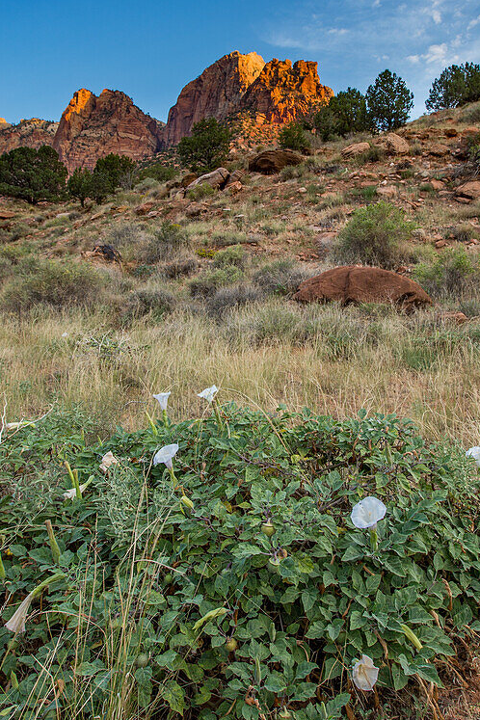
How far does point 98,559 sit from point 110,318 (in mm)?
5744

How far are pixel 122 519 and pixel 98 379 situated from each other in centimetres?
235

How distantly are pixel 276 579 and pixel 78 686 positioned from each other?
61 cm

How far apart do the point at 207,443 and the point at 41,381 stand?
9.19ft

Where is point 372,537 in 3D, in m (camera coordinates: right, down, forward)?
(0.40, 0.54, 1.33)

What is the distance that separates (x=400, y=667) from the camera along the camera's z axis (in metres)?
1.27

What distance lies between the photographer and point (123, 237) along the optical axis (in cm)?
1357

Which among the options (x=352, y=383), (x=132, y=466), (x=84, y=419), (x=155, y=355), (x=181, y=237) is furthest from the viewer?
(x=181, y=237)

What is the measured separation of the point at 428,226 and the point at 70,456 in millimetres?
10959

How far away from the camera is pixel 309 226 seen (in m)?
11.9

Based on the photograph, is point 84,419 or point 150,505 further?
point 84,419

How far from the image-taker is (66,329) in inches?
226

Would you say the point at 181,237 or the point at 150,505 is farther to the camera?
the point at 181,237

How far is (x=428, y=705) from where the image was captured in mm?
1284

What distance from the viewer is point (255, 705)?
3.77 ft

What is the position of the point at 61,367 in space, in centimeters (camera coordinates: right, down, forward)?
(-182, 6, 439)

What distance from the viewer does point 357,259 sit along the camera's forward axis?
9113 millimetres

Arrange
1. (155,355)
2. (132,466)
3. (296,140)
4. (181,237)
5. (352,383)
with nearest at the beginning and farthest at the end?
(132,466) → (352,383) → (155,355) → (181,237) → (296,140)

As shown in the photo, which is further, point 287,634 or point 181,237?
point 181,237

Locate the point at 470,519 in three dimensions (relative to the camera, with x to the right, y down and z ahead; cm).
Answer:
(86, 58, 161)

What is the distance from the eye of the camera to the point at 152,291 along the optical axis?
762cm

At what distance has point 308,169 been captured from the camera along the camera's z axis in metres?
17.0

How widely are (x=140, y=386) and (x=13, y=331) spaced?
11.0 feet
